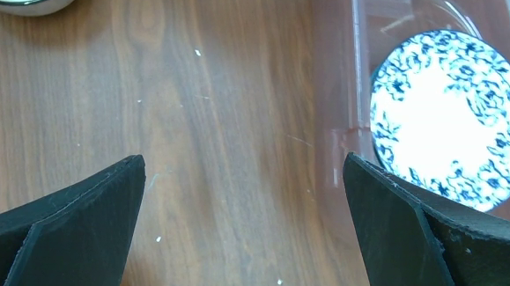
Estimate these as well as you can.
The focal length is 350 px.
Q1. For avoiding the blue-patterned plate at pixel (446,99), which lateral direction is correct for the gripper?
A: right B: left
A1. B

Q2. With a forward move of 300 mm, do the fingertips end up short of where they'd be level with the blue-patterned plate at pixel (446,99)?
A: No B: Yes
A2. A

